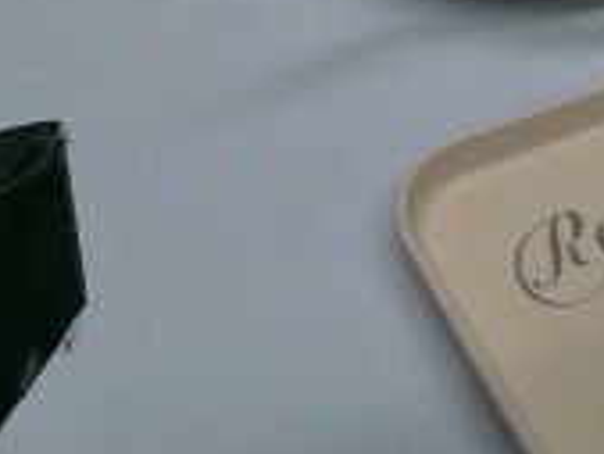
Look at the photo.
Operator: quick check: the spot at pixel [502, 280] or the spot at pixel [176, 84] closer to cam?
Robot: The spot at pixel [502, 280].
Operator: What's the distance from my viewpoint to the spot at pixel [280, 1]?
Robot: 34.1 centimetres.
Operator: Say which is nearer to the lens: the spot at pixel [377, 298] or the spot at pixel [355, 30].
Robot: The spot at pixel [377, 298].
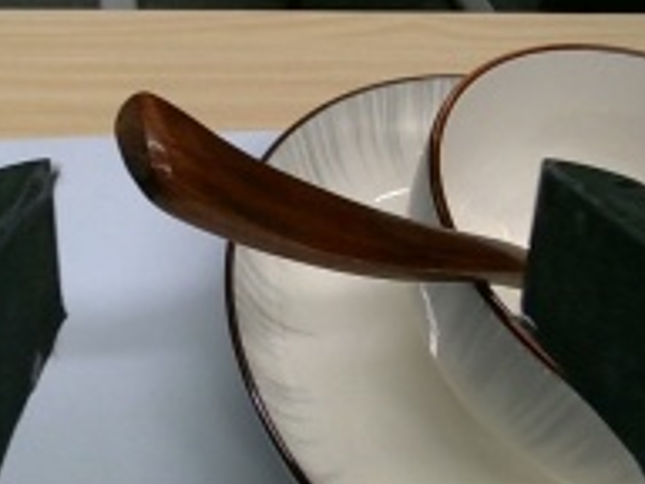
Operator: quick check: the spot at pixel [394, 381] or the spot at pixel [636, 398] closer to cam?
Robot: The spot at pixel [636, 398].
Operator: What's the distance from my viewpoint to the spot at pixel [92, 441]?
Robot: 17.4 centimetres.
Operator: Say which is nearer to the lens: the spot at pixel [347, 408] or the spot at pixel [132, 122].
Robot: The spot at pixel [132, 122].
